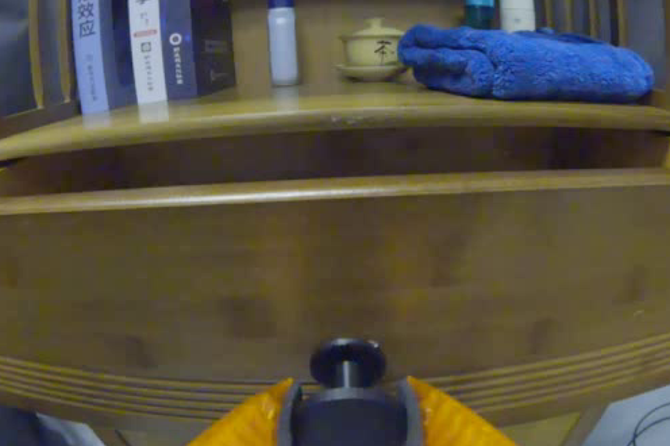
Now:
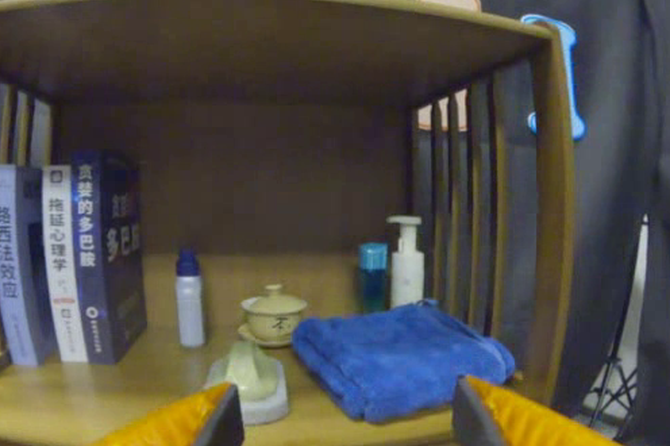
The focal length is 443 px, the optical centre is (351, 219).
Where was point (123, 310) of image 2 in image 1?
[210, 47]
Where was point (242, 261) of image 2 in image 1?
[337, 10]
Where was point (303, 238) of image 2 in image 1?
out of view
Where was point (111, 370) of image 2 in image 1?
[192, 103]
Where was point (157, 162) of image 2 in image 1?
out of view
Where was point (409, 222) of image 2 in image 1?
out of view
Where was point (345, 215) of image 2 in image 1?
out of view
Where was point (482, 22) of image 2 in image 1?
out of view
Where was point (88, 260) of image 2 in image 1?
out of view
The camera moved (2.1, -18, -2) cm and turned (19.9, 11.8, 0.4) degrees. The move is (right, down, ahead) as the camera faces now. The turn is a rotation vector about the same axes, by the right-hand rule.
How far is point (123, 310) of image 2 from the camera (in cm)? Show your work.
Match in image 1: (210, 47)
Lens distortion: too large to triangulate
Estimated depth ≈ 47.3 cm
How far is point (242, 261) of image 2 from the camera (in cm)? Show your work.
Match in image 1: (337, 10)
Lens distortion: too large to triangulate
Estimated depth ≈ 61.1 cm
